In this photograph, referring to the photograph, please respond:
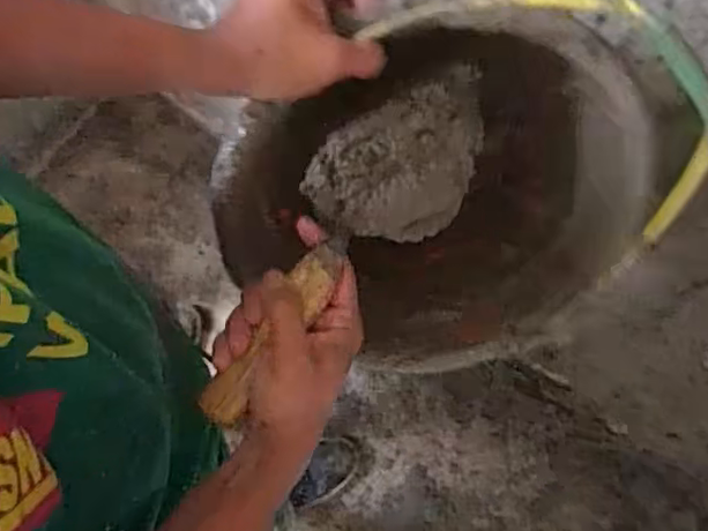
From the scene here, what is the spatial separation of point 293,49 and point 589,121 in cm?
23.1

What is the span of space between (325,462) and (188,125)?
2.430 ft

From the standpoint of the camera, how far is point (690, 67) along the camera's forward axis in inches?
14.83

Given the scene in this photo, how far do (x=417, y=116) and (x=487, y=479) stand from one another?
1037 millimetres

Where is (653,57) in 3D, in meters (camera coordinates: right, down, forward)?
(0.219, -0.153, 0.517)

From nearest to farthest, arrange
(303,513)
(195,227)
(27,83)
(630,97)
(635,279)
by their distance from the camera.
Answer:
(27,83) < (630,97) < (635,279) < (303,513) < (195,227)

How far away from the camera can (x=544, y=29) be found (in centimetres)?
40.9

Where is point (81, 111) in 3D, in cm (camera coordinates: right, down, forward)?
(-56.4, -31.9, 142.0)

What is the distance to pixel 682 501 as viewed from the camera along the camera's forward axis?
128.8 centimetres

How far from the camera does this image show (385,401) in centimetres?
136.1

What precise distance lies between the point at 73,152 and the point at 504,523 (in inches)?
44.05

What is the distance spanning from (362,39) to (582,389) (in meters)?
1.056

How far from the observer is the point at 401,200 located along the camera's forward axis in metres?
0.449

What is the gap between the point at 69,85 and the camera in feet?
1.293

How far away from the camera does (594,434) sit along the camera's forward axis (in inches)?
51.43

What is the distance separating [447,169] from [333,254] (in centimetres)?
9.0

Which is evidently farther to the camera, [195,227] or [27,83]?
[195,227]

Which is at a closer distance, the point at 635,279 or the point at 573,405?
the point at 635,279

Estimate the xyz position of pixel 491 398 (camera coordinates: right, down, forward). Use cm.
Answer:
(26.3, 25.6, 135.6)

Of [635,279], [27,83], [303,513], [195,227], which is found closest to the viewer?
[27,83]

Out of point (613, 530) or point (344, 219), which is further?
point (613, 530)

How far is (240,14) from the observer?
37.8 centimetres

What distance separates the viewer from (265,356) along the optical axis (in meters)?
0.417
